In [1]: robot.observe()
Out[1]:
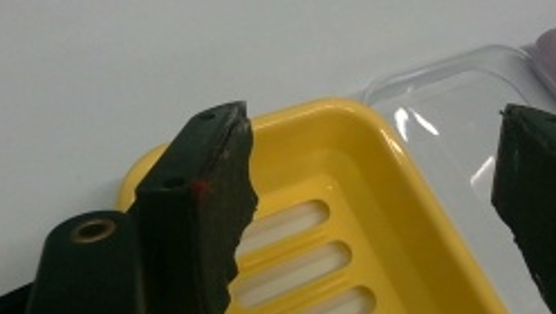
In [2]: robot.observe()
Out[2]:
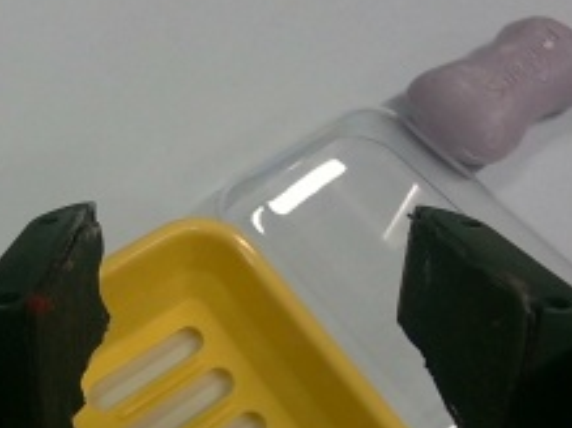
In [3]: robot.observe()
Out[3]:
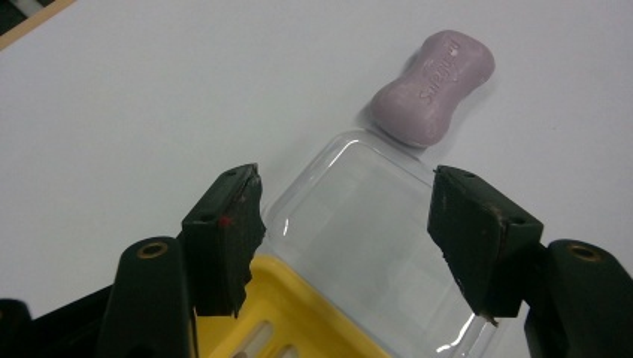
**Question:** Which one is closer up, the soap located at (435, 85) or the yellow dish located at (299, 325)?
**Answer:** I'd say the yellow dish.

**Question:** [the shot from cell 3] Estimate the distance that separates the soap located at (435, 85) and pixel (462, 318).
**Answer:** I'd say 0.135 meters.

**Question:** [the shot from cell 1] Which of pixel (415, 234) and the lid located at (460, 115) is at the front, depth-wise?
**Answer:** Pixel (415, 234) is closest.

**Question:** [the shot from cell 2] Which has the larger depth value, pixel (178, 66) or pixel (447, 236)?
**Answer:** It would be pixel (178, 66).

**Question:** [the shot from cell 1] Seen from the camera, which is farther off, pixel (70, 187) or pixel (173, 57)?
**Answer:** pixel (173, 57)

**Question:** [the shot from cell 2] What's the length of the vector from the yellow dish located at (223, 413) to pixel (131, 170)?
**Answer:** The distance is about 0.108 meters.

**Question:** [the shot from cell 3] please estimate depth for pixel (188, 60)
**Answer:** Maybe 0.260 meters.

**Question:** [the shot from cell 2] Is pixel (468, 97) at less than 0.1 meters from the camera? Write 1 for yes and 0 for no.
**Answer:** 0

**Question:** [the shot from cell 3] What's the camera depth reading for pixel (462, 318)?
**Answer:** 0.173 meters, roughly.

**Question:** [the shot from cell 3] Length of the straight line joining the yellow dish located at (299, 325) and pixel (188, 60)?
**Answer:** approx 0.217 meters

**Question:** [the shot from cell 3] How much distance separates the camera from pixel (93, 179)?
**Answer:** Depth: 0.219 meters.

